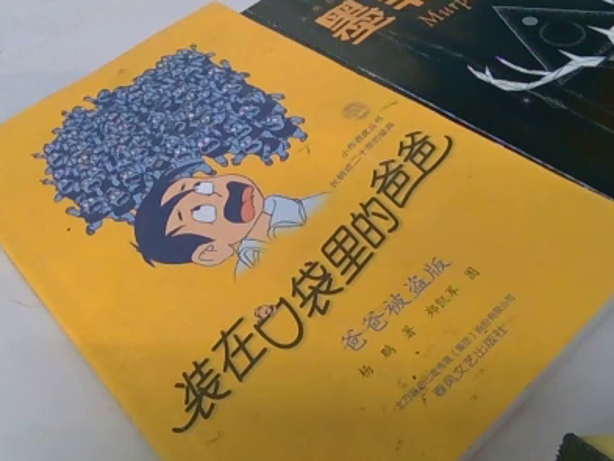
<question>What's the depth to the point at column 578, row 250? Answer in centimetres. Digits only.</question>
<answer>18.1</answer>
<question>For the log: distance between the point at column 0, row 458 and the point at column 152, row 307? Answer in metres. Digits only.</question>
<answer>0.060</answer>
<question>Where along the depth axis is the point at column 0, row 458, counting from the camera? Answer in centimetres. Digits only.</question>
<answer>16.4</answer>
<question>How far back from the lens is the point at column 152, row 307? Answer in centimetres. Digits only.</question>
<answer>18.0</answer>
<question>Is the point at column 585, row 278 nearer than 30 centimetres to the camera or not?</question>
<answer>Yep</answer>
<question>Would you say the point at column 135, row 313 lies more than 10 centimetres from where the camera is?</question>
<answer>Yep</answer>
